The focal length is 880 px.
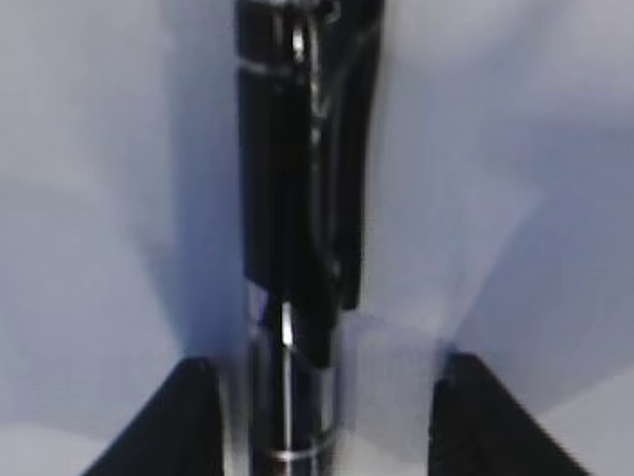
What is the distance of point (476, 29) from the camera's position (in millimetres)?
99

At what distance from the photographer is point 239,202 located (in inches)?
4.33

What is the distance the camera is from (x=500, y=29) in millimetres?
99

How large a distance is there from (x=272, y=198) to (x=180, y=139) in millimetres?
14

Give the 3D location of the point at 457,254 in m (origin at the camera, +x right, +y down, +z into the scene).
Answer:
(0.018, 0.002, 0.113)

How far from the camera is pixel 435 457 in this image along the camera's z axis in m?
0.115

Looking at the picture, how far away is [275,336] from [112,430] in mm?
34

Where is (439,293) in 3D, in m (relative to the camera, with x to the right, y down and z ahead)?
(0.016, 0.007, 0.116)

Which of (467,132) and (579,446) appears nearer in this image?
(467,132)

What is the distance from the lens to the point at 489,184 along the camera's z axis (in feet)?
0.355

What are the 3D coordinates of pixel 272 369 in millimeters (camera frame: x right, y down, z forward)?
(-6, 17, 112)

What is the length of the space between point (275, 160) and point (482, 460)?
3.9cm

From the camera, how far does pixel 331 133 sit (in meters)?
0.099

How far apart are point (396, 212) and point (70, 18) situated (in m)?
0.045

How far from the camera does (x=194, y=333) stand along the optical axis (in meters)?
0.120

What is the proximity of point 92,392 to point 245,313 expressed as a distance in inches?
1.12

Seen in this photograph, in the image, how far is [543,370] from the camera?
12.1cm

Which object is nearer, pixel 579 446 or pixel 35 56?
pixel 35 56

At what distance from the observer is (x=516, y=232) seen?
0.111m

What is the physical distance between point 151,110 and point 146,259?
0.021 metres
